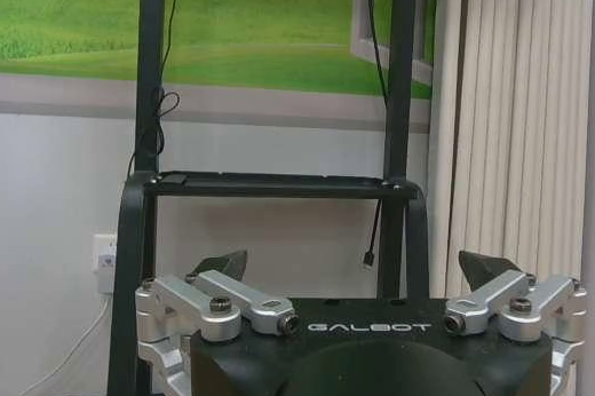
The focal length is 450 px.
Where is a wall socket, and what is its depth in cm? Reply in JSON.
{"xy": [104, 242], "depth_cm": 97.2}
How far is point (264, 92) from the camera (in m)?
1.025
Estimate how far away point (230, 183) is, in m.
0.751
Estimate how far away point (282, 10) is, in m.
1.019
